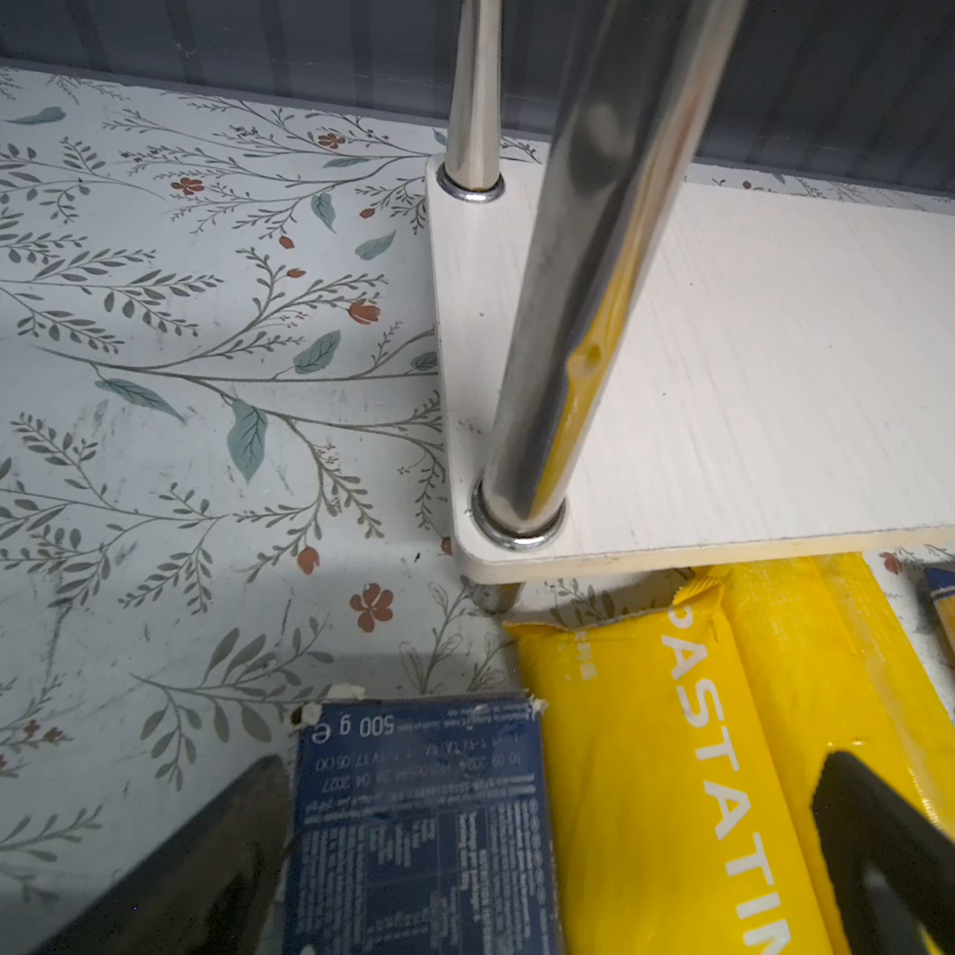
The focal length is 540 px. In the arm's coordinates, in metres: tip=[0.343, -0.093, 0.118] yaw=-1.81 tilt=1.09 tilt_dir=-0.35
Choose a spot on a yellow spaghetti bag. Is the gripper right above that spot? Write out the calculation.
Yellow spaghetti bag: pixel (682, 870)
Where the gripper would land: (502, 814)
Gap right in the picture ~ 0.055 m
Gap up in the picture ~ -0.012 m
Picture right, in the arm's axes = (cos(yaw), sin(yaw)) = (cos(-1.81), sin(-1.81)) = (-0.237, -0.972)
Picture up, in the arm's axes = (-sin(yaw), cos(yaw)) = (0.972, -0.237)
Move = gap right * picture right + gap up * picture up = 0.055 * (-0.237, -0.972) + (-0.012) * (0.972, -0.237) = (-0.025, -0.051) m
New position = tip + move = (0.343, -0.093) + (-0.025, -0.051) = (0.318, -0.144) m
Length of the move = sqrt((-0.025)**2 + (-0.051)**2) = 0.057 m
Lined up (within 0.02 m)? 0.057 >= 0.02, so no
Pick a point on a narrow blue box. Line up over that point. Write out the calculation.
Narrow blue box: pixel (422, 857)
Where the gripper would land: (502, 814)
Gap right in the picture ~ -0.021 m
Gap up in the picture ~ -0.010 m
Picture right, in the arm's axes = (cos(yaw), sin(yaw)) = (cos(-1.81), sin(-1.81)) = (-0.237, -0.972)
Picture up, in the arm's axes = (-sin(yaw), cos(yaw)) = (0.972, -0.237)
Move = gap right * picture right + gap up * picture up = -0.021 * (-0.237, -0.972) + (-0.010) * (0.972, -0.237) = (-0.005, 0.023) m
New position = tip + move = (0.343, -0.093) + (-0.005, 0.023) = (0.338, -0.070) m
Length of the move = sqrt((-0.005)**2 + 0.023**2) = 0.024 m
Already lined up (within 0.02 m)? 0.024 >= 0.02, so no
